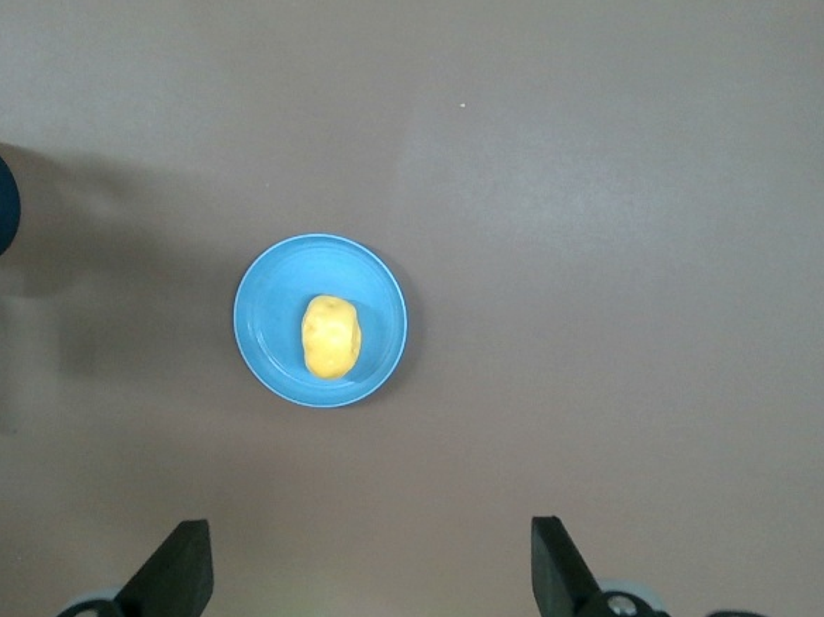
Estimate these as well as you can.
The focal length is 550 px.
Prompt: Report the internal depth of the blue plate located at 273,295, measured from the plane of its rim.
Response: 14 mm

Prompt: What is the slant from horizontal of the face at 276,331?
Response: 6 deg

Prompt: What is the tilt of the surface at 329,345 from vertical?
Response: 87 deg

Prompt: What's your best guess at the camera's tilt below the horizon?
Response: 81 deg

